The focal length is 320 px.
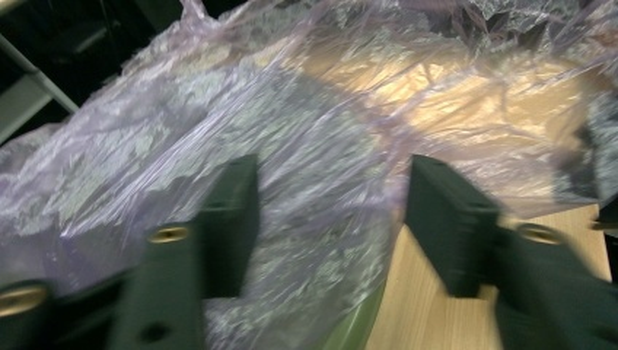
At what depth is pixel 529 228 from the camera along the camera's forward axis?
73 mm

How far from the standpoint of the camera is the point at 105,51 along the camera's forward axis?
164.8 centimetres

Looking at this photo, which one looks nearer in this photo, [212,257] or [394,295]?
[212,257]

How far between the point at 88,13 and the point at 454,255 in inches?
93.87

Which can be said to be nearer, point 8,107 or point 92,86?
point 8,107

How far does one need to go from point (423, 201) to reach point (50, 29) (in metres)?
2.385

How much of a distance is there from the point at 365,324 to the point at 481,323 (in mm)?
95

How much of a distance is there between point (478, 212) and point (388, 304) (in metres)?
0.238

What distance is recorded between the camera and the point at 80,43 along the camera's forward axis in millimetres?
1550

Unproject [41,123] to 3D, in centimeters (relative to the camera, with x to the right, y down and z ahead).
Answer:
(-151.7, -29.5, 177.8)

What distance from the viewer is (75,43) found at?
1568 millimetres

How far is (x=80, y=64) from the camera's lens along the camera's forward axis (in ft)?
6.159

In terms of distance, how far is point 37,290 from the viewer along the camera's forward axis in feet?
0.198

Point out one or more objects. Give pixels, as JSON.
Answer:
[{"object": "bag", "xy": [292, 110]}]

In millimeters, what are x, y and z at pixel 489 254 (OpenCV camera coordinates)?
(44, 19, 77)

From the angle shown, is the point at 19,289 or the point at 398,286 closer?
the point at 19,289

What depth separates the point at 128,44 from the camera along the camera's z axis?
5.979 feet

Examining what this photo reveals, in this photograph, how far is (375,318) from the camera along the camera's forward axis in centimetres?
28.0
